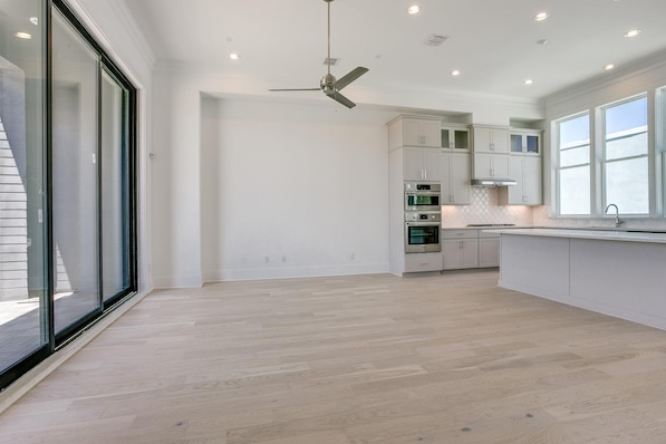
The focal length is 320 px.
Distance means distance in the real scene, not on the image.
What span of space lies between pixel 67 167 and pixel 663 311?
5.89 m

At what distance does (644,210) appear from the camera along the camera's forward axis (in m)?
5.14

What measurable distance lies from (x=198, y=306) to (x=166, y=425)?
7.93ft

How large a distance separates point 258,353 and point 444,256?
4466 millimetres

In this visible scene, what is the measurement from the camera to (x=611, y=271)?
139 inches

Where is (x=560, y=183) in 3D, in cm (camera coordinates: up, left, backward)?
(81, -477, -663)

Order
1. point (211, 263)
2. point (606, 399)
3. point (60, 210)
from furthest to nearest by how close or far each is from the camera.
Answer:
point (211, 263) > point (60, 210) > point (606, 399)

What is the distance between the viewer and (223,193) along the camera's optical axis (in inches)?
218

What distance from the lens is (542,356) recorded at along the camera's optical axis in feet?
8.15

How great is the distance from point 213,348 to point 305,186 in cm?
369

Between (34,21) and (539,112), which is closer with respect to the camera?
(34,21)

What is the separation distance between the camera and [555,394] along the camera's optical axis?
1.96 metres

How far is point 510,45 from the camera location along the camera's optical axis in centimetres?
440

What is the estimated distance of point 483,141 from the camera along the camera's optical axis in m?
6.36

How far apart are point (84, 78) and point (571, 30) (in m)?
5.81

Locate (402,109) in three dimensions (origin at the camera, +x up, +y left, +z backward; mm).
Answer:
(2172, -1339, -6103)

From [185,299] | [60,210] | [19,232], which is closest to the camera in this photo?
[19,232]

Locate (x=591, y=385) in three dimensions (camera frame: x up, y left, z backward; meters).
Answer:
(-1.05, -1.67, -2.06)

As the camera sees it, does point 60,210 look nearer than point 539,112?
Yes

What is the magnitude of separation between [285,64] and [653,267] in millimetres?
5176

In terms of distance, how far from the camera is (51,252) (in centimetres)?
249

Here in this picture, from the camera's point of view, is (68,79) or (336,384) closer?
(336,384)

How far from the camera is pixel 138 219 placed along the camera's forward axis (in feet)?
14.9
